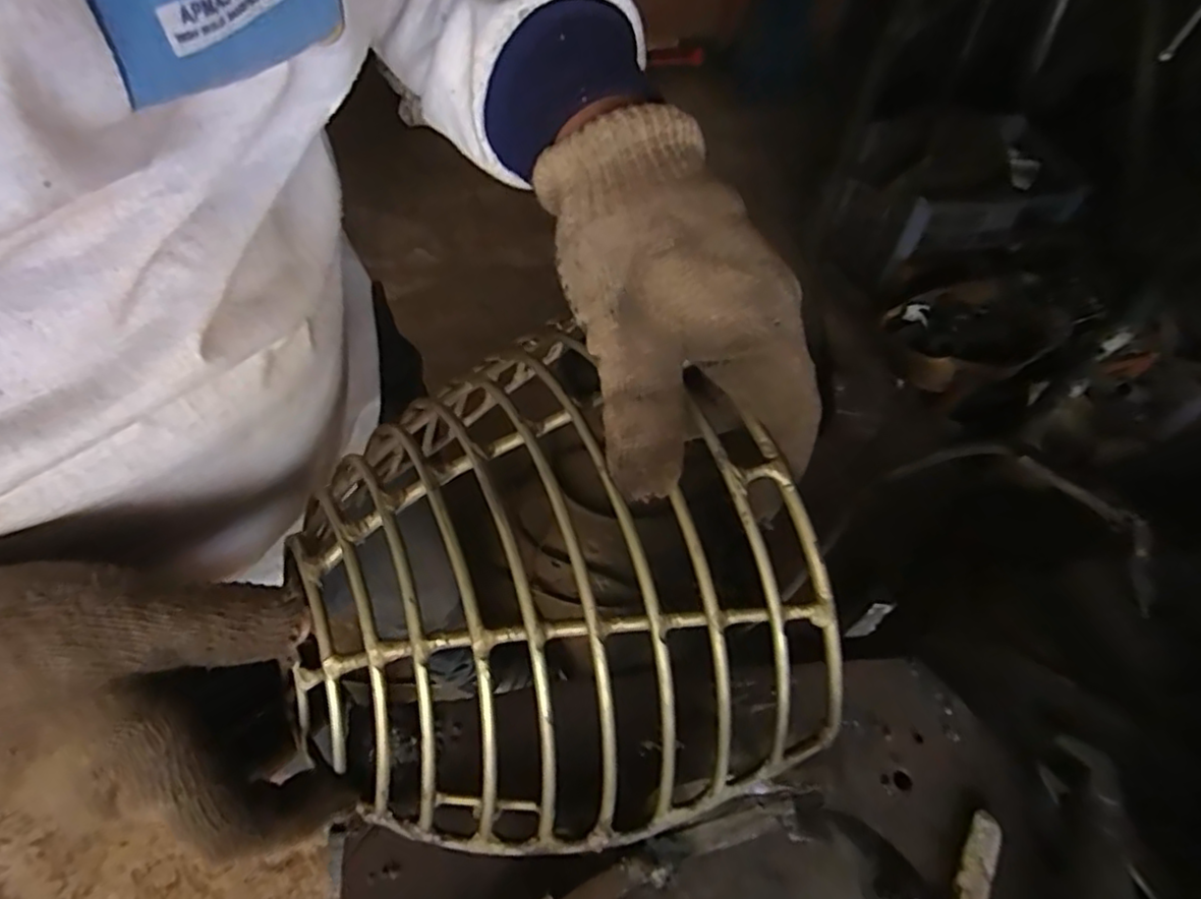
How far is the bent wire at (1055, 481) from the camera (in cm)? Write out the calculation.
Endpoints: (897, 467), (1153, 603)
Physical size ≈ 17.1 cm
Apparent size = √((1153 - 897)² + (603 - 467)²) = 290 px
Focal length ≈ 680 px
Depth = focal length · physical size / apparent size = 680 · 17.1 / 290 = 40.1 cm
